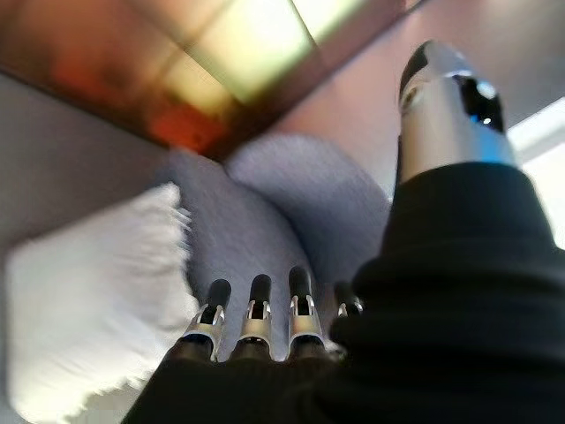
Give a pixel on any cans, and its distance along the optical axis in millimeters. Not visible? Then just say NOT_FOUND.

NOT_FOUND

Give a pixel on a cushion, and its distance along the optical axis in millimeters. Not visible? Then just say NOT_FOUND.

(88, 308), 465 millimetres

